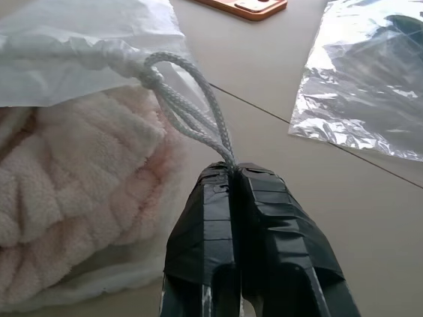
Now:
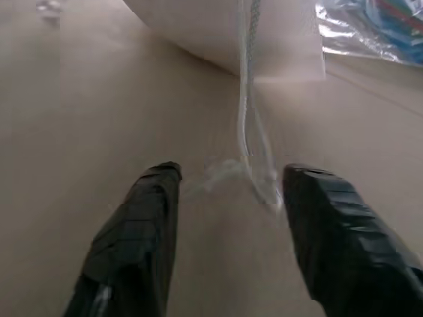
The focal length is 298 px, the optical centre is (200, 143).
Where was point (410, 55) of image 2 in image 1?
out of view
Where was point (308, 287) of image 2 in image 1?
on the gripper
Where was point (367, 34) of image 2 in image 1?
out of view
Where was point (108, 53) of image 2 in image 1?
hidden
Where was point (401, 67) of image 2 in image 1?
out of view
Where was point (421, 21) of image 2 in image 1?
out of view
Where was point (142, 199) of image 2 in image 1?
on the gripper
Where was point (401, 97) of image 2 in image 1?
out of view
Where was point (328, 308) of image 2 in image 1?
on the gripper
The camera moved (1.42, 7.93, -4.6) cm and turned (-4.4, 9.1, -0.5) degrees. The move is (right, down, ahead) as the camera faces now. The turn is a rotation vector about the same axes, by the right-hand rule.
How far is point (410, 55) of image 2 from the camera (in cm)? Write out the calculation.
Match in image 1: out of view, so can't triangulate
Depth by eye: about 27.8 cm
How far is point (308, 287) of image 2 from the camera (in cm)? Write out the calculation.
Match in image 1: it moves with the camera, so can't triangulate
Depth by eye: about 7.8 cm
